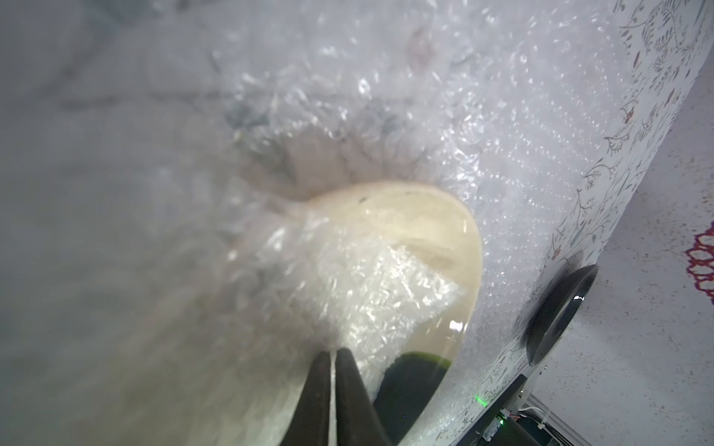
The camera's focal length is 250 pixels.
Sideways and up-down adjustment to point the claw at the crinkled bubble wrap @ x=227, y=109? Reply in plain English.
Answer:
Just 2.4 centimetres to the left and 8.4 centimetres up.
